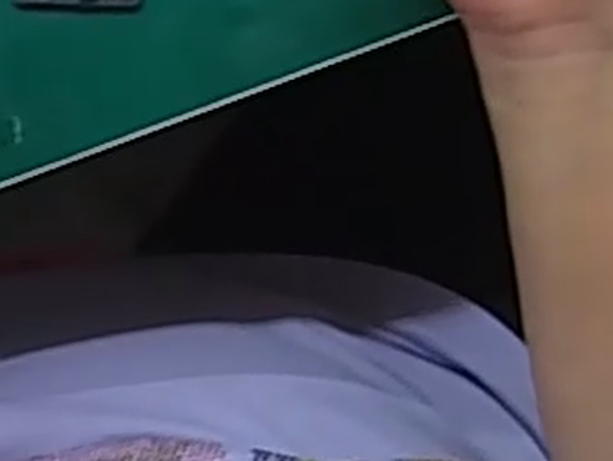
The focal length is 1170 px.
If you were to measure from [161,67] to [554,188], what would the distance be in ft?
0.360

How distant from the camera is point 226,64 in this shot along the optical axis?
1.008 ft

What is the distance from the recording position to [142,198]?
0.553 meters

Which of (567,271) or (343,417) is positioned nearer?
(567,271)

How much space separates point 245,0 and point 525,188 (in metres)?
0.093

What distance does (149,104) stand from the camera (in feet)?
0.988

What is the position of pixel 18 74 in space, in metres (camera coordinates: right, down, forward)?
(-0.073, -0.040, 0.292)

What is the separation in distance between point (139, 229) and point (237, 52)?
0.259 metres

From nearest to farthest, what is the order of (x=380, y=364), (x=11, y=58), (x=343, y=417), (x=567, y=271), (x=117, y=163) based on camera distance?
1. (x=11, y=58)
2. (x=567, y=271)
3. (x=343, y=417)
4. (x=380, y=364)
5. (x=117, y=163)

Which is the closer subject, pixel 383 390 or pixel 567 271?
pixel 567 271

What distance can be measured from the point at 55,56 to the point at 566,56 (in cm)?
12.7

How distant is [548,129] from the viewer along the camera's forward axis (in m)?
0.314

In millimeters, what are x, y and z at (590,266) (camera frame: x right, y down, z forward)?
(76, 10, 327)

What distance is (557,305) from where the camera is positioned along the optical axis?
0.341 m

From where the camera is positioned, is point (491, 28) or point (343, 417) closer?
point (491, 28)

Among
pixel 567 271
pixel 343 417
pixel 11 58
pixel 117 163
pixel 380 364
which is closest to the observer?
pixel 11 58

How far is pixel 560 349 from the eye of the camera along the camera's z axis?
34.6 cm

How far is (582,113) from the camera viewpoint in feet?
1.003

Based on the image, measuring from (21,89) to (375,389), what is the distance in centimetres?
16.9

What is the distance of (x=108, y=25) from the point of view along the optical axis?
29.7 cm

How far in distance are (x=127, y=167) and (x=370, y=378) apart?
0.635 ft

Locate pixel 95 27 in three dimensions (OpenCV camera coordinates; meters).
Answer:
(-0.054, -0.052, 0.296)

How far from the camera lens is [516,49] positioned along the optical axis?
306mm
